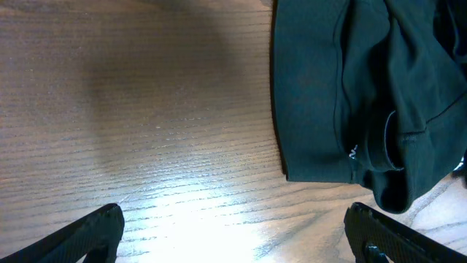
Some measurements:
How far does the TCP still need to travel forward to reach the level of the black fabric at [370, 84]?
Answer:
0.133 m
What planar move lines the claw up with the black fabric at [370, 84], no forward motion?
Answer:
right 0.119 m; up 0.019 m
